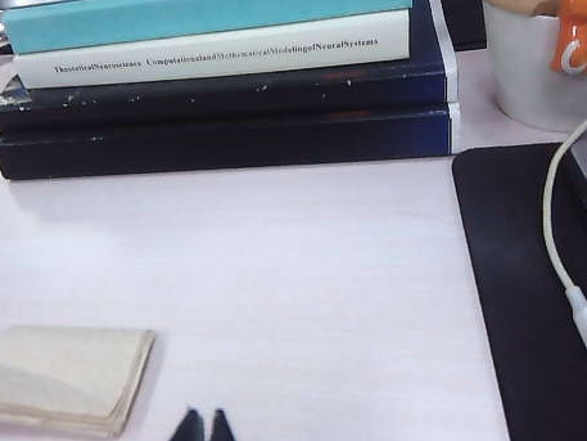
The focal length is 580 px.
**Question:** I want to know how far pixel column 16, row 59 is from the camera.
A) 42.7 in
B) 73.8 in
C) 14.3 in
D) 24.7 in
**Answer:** C

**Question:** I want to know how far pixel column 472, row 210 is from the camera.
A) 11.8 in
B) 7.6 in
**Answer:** A

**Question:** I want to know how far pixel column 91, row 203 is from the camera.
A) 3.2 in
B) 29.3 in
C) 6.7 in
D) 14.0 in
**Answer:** D

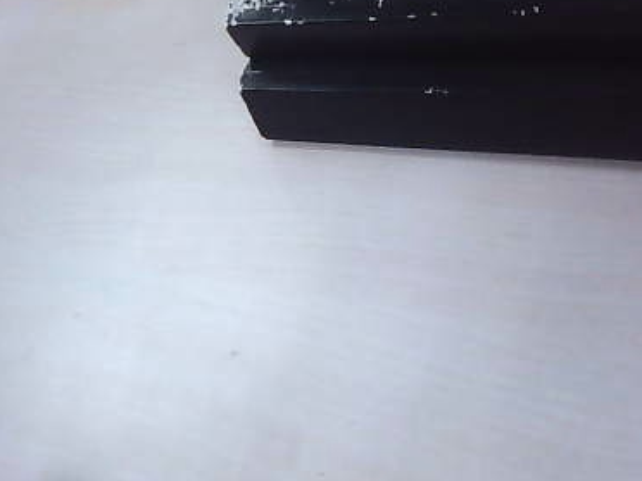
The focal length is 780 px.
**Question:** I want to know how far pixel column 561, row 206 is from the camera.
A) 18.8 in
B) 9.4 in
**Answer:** B

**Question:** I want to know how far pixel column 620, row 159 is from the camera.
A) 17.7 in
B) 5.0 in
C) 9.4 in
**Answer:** C

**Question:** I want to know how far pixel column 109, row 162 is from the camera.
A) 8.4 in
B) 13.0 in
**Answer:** B

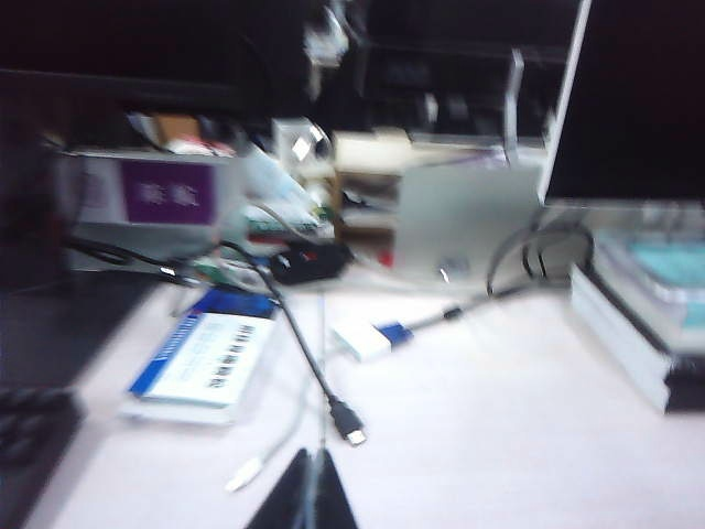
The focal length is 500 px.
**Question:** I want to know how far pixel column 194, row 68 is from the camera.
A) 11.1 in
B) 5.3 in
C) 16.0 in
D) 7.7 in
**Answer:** C

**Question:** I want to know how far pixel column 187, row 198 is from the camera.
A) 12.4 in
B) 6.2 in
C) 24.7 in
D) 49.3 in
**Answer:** C

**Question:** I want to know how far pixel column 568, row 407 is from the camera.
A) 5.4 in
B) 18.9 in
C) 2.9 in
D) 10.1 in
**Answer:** B

